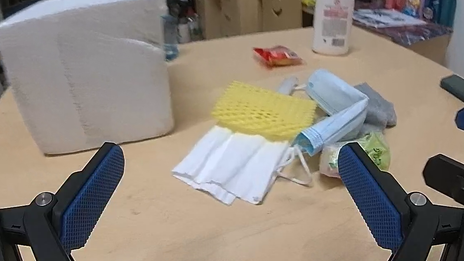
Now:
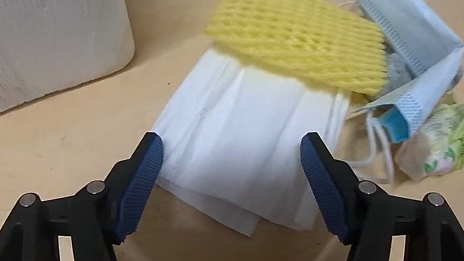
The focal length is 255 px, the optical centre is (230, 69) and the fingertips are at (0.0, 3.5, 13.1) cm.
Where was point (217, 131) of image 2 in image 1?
[216, 159]
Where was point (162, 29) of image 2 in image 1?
[189, 116]
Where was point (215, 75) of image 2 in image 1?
[217, 136]
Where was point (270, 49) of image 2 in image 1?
[242, 120]
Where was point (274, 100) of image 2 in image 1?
[247, 145]
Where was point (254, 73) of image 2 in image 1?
[238, 135]
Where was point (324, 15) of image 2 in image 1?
[277, 101]
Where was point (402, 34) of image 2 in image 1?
[330, 103]
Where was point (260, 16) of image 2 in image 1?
[239, 105]
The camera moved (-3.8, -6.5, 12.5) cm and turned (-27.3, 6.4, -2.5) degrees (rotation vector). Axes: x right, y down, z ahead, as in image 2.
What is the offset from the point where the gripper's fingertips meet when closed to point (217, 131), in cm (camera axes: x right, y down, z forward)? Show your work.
In image 1: (216, 159)
Lens distortion: small
Corrected for the turn = (216, 159) rotated by (27.3, -6.4, 2.5) degrees = (187, 33)
Shift in y = 33 − 131 = -98 px
Pixels from centre = 33 − 69 = -36 px
Depth = (focal length × move down − pixels from centre × move ahead) ÷ shift = (255 × (-6.5) − (-36) × 12.5) ÷ (-98) = (-1657.5 − (-450)) ÷ (-98) = -1207.5 ÷ (-98) = 12.3 cm
Right of the camera = (x − centre x) × depth ÷ focal length = (217 − 230) × 12.3 ÷ 255 = -0.6 cm
Down from the camera = (y − centre y) × depth ÷ focal length = (131 − 69) × 12.3 ÷ 255 = 3.0 cm
Offset = (right, down, depth) − fingertips = (-0.6, 3.0, 12.3) − (0.0, 3.5, 13.1) = (-0.6, -0.5, -0.8) cm
Between the fingers? yes
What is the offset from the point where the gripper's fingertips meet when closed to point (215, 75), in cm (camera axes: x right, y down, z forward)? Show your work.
In image 1: (217, 136)
Lens distortion: small
Corrected for the turn = (217, 136) rotated by (27.3, -6.4, 2.5) degrees = (188, 11)
Shift in y = 11 − 75 = -64 px
Pixels from centre = 11 − 69 = -58 px
Depth = (focal length × move down − pixels from centre × move ahead) ÷ shift = (255 × (-6.5) − (-58) × 12.5) ÷ (-64) = (-1657.5 − (-725)) ÷ (-64) = -932.5 ÷ (-64) = 14.6 cm
Right of the camera = (x − centre x) × depth ÷ focal length = (215 − 230) × 14.6 ÷ 255 = -0.9 cm
Down from the camera = (y − centre y) × depth ÷ focal length = (75 − 69) × 14.6 ÷ 255 = 0.3 cm
Offset = (right, down, depth) − fingertips = (-0.9, 0.3, 14.6) − (0.0, 3.5, 13.1) = (-0.9, -3.2, 1.5) cm
Between the fingers? no
